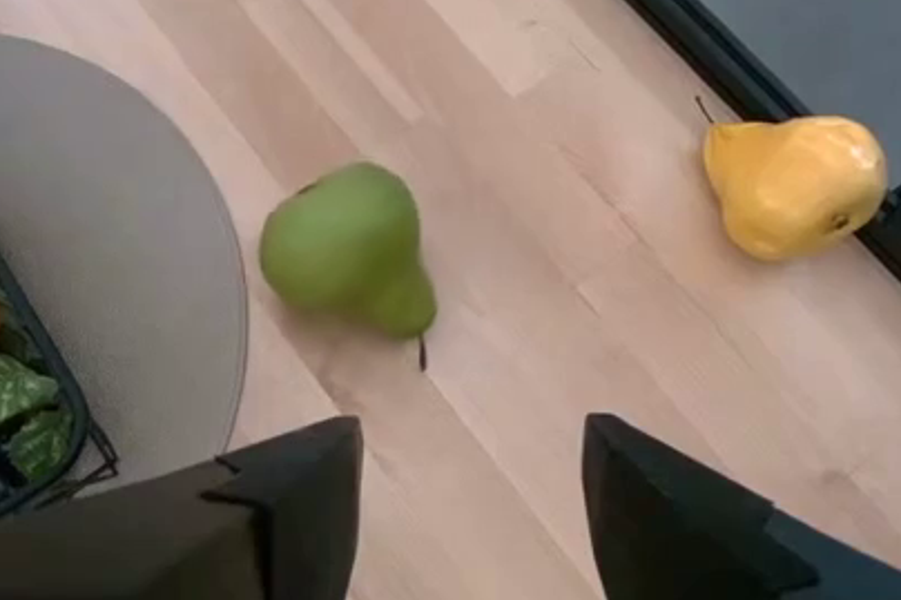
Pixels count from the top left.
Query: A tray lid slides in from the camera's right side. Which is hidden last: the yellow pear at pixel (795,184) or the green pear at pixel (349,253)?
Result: the green pear
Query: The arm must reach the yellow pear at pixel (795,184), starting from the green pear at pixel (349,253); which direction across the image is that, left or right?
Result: right
